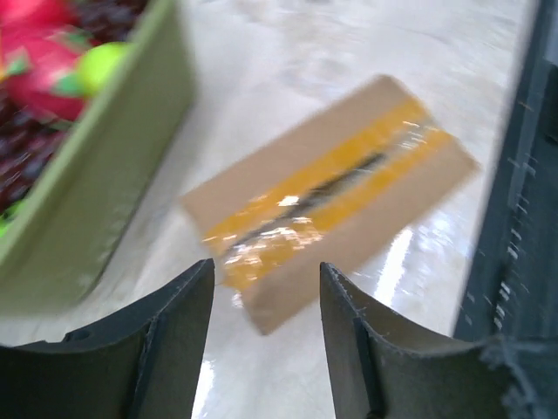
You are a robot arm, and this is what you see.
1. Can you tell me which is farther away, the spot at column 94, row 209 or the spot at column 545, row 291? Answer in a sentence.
The farther one is the spot at column 545, row 291.
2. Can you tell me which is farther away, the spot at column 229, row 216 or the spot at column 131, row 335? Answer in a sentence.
The farther one is the spot at column 229, row 216.
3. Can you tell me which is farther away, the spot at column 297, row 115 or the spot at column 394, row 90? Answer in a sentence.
The farther one is the spot at column 297, row 115.
